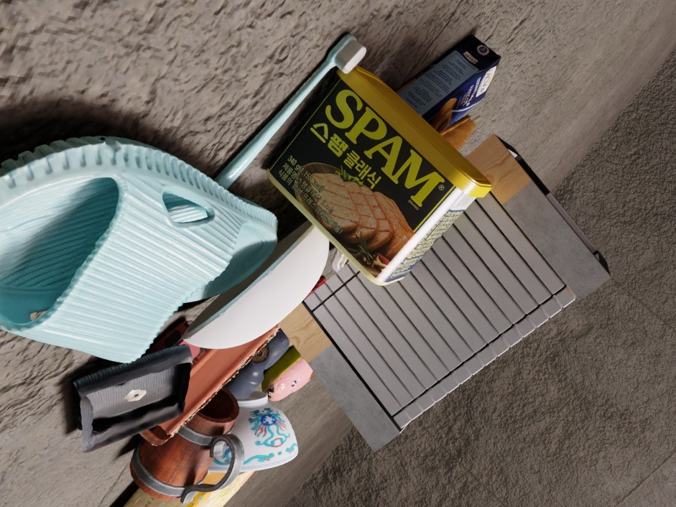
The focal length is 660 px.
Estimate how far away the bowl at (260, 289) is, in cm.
54.9
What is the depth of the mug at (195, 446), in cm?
70.6
